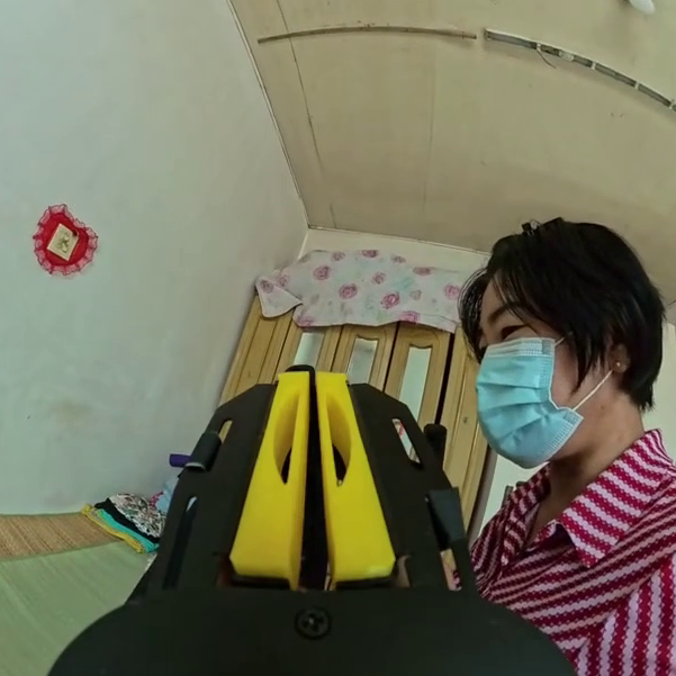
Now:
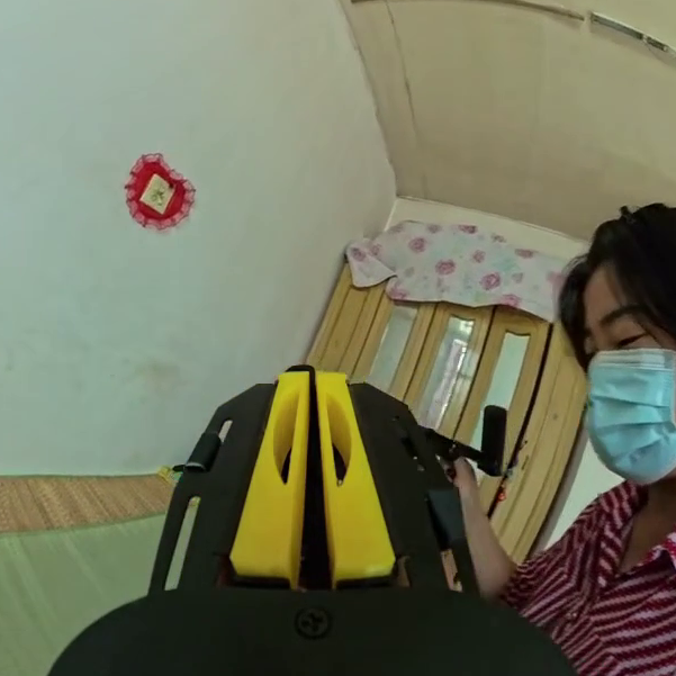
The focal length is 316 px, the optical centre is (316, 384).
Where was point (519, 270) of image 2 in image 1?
[416, 287]
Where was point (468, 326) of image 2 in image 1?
[373, 345]
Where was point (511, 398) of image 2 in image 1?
[419, 407]
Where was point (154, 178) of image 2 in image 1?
[59, 227]
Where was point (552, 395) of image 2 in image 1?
[460, 400]
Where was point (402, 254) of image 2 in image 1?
[307, 283]
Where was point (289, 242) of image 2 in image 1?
[194, 279]
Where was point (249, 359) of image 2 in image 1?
[161, 394]
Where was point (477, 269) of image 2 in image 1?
[378, 290]
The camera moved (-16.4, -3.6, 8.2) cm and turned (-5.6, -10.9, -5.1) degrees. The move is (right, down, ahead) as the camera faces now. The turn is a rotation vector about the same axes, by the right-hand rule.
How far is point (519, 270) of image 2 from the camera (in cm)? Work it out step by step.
Match in image 1: (416, 287)
Lens distortion: too large to triangulate
Depth by eye: about 157.3 cm
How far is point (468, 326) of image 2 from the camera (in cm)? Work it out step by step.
Match in image 1: (373, 345)
Lens distortion: too large to triangulate
Depth by eye: about 184.0 cm
